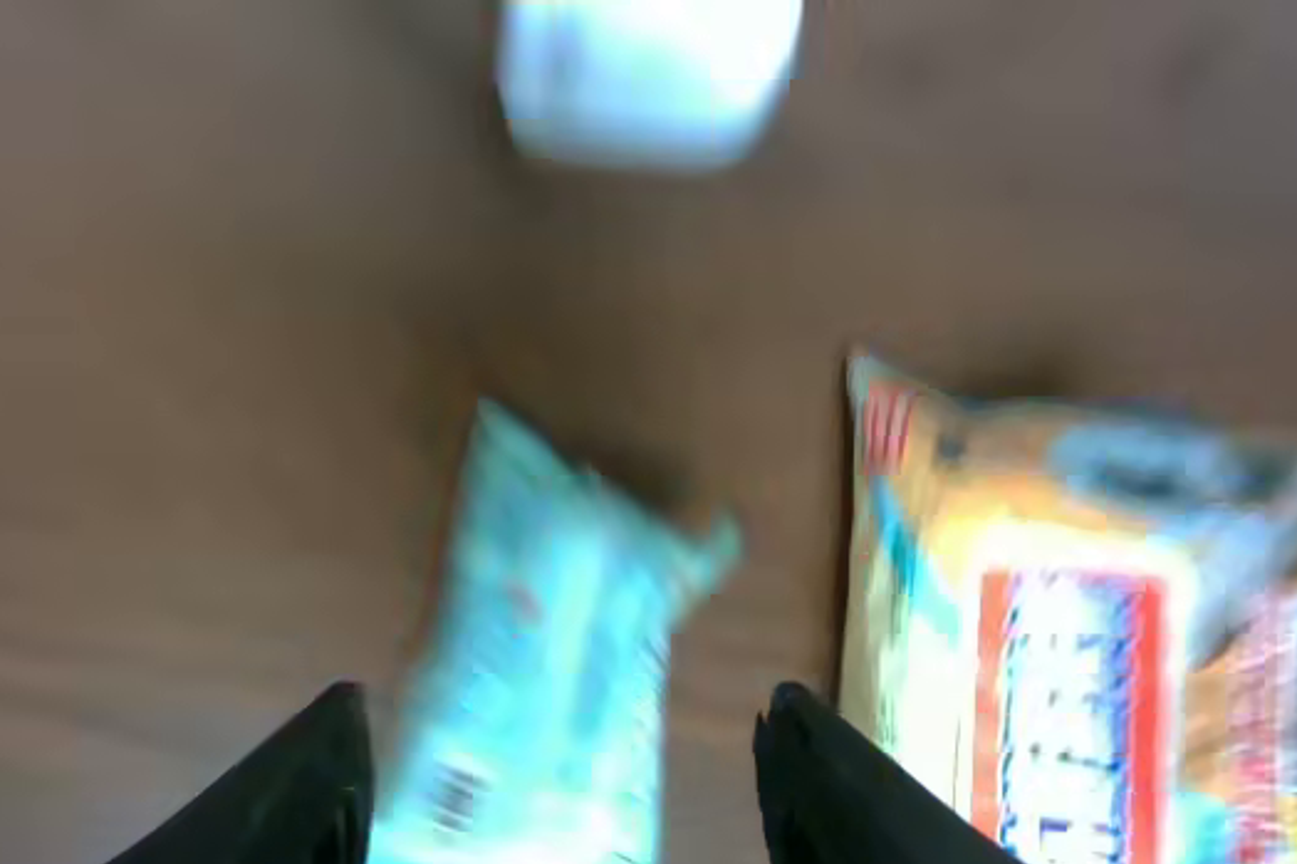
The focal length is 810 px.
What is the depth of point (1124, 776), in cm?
18.7
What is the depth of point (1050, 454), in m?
0.21
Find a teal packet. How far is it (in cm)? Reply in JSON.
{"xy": [521, 771], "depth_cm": 18.6}
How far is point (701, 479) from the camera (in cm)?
25.3
